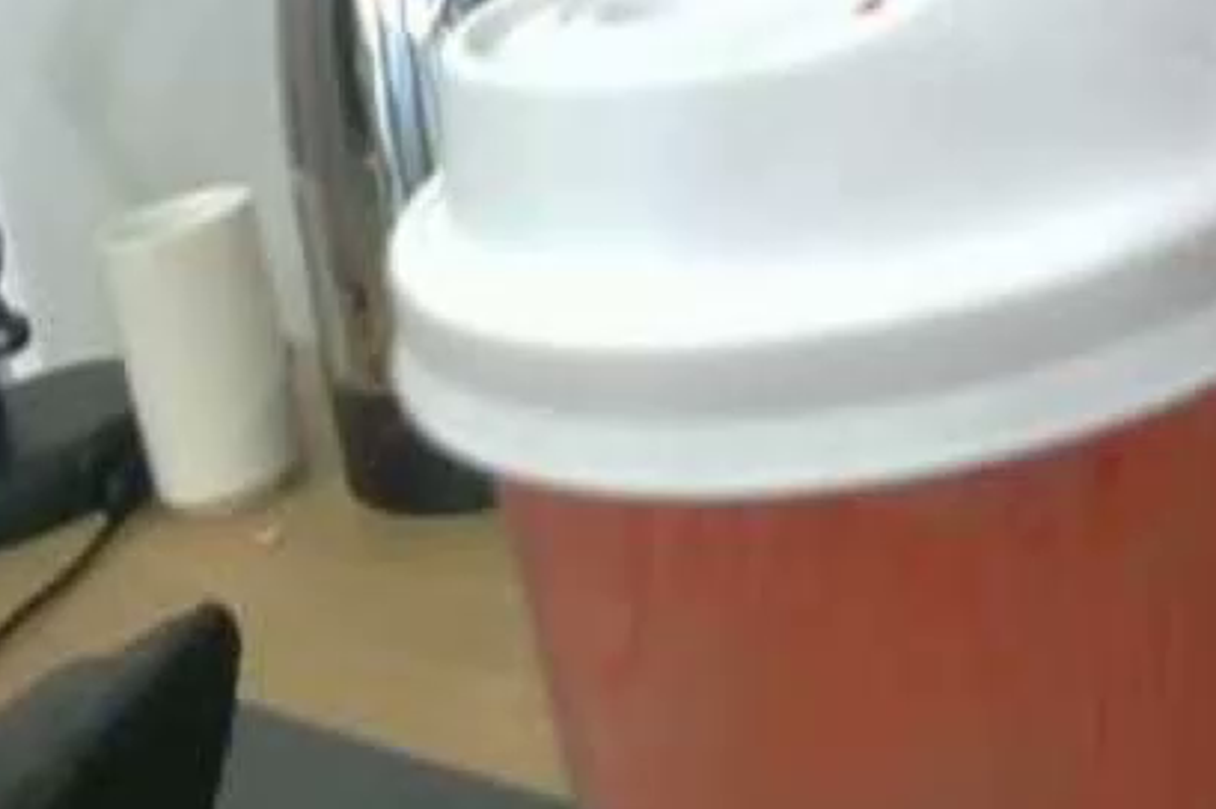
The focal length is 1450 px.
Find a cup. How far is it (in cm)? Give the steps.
Pixel: (185, 266)
Opposite edges: (124, 367), (282, 333)
Apparent span = √((282 − 124)² + (367 − 333)²) = 162 px
Real span ≈ 6.8 cm
Depth = focal length × real span ÷ apparent span = 1450 × 6.8 ÷ 162 = 60.9 cm
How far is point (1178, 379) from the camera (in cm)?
9.2
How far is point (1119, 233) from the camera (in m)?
0.09
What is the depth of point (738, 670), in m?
0.11
